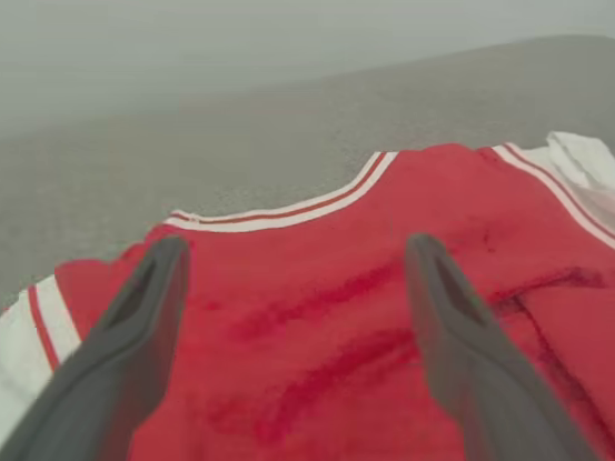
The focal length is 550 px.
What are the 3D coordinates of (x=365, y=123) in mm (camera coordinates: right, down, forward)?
(43, -80, 406)

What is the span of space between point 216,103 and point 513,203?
9.29 inches

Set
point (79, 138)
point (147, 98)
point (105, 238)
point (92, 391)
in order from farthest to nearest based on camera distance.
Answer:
point (147, 98), point (79, 138), point (105, 238), point (92, 391)

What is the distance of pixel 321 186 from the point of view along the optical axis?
1.118 ft

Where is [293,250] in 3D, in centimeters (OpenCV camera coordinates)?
(-0.8, 1.0, 28.8)

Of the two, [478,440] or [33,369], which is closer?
[478,440]

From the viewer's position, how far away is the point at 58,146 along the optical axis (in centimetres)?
37.0

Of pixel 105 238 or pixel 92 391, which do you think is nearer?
pixel 92 391

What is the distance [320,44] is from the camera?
670 mm

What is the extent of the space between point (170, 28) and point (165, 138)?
9.69 inches

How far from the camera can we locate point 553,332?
0.771ft

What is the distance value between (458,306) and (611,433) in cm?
16.1

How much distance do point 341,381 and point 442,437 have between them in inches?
1.82

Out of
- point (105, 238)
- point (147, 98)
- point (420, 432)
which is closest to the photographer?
point (420, 432)

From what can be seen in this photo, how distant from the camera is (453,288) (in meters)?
0.090

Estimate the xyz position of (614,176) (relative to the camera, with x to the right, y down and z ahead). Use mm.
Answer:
(206, -37, 358)

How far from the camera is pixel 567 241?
294mm

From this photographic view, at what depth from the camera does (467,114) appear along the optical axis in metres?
0.423

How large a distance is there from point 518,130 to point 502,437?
15.07 inches

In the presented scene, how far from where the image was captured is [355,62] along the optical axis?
71.2 cm

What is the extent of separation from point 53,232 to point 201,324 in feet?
0.363

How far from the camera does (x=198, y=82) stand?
0.623m

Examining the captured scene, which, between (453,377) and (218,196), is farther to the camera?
(218,196)
